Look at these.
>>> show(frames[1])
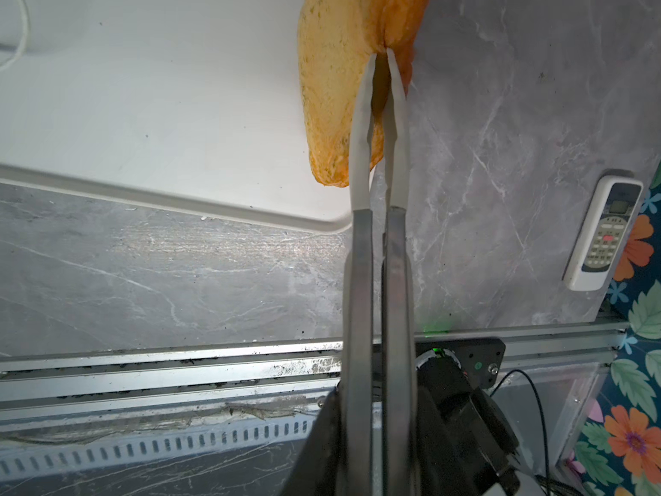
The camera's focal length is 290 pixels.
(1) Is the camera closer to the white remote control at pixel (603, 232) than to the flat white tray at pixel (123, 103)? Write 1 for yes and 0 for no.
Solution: 0
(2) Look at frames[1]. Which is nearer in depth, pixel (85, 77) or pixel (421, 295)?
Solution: pixel (85, 77)
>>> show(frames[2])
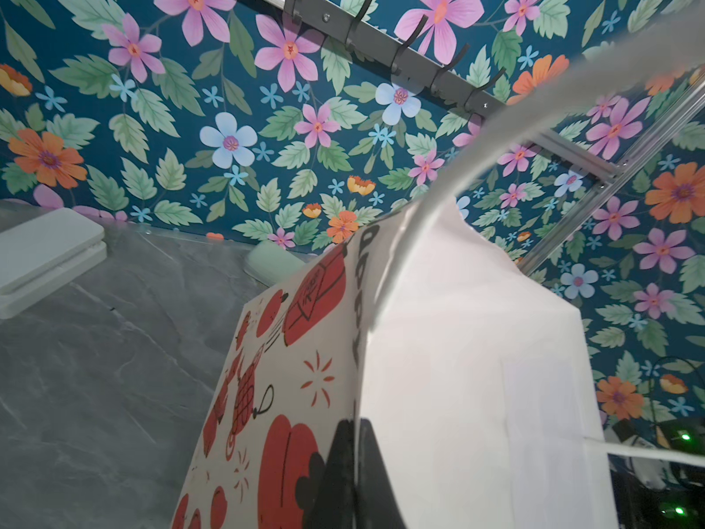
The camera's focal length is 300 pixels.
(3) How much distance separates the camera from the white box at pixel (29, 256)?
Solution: 37.1 centimeters
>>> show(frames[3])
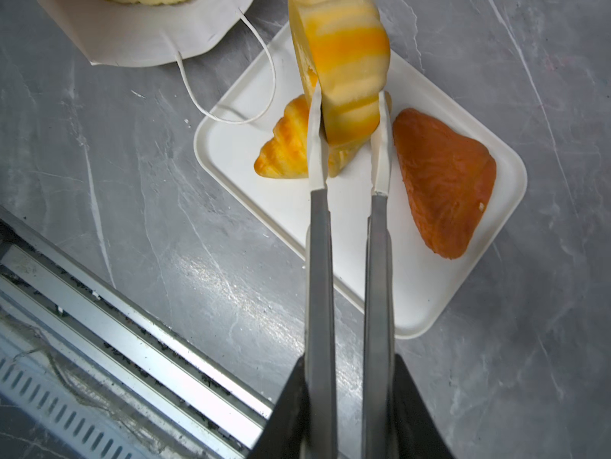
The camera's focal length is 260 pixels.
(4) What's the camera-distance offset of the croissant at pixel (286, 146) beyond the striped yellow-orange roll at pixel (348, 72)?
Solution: 12.6 centimeters
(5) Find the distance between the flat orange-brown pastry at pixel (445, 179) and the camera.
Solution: 21.3 centimeters
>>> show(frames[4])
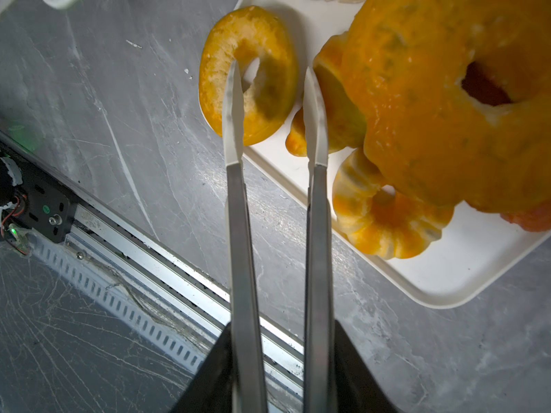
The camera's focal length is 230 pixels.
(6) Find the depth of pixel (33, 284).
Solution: 34.6 centimeters
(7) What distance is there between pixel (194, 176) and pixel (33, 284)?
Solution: 30.8 centimeters
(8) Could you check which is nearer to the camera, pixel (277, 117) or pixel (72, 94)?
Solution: pixel (277, 117)
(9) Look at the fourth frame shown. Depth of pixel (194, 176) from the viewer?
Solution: 25.3 centimeters
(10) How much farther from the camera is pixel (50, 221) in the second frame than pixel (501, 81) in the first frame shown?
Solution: 17.3 centimeters
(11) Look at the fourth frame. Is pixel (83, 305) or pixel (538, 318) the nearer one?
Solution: pixel (538, 318)
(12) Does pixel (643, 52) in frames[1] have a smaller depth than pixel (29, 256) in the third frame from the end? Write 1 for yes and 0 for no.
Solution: 1
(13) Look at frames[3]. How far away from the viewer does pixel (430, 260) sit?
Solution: 25.2 centimeters
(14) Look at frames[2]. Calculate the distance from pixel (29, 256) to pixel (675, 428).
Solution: 80.5 centimeters
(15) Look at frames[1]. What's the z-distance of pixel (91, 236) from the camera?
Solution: 26.0 centimeters
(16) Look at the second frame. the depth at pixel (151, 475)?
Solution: 32.0 centimeters
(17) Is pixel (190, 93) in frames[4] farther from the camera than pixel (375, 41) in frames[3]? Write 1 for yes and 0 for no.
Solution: 1
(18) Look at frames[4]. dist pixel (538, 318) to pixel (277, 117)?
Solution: 28.7 centimeters
